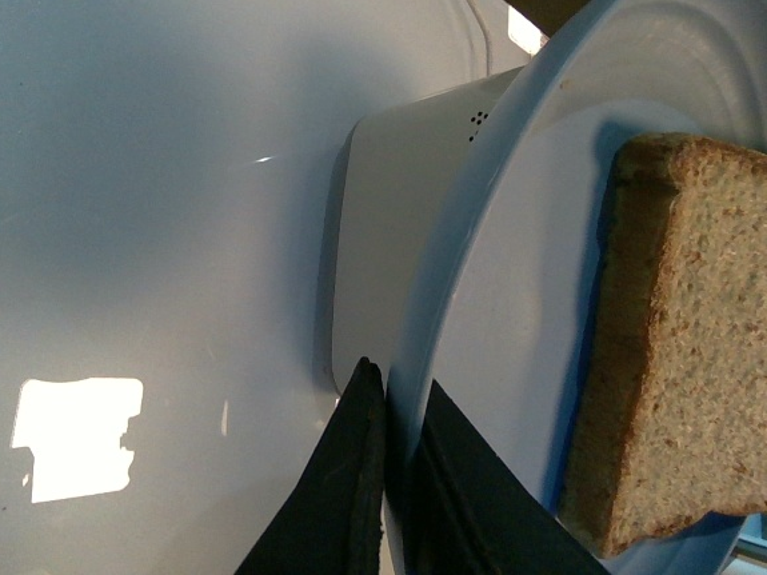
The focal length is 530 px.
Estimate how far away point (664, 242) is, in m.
0.135
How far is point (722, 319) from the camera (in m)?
0.146
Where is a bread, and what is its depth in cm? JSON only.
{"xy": [667, 451], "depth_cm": 15.0}
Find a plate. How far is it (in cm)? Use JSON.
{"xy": [664, 54], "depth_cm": 13.5}
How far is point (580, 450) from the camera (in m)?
0.151
